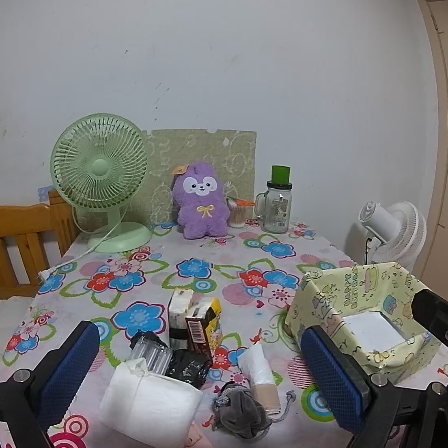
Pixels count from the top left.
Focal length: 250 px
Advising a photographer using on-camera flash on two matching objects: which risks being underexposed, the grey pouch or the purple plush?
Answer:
the purple plush
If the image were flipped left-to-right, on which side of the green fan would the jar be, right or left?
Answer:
left
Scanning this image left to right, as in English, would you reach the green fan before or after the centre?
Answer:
before
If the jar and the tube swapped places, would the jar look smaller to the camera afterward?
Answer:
no
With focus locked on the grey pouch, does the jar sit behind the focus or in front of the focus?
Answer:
behind the focus
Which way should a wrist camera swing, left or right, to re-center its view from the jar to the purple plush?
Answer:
left
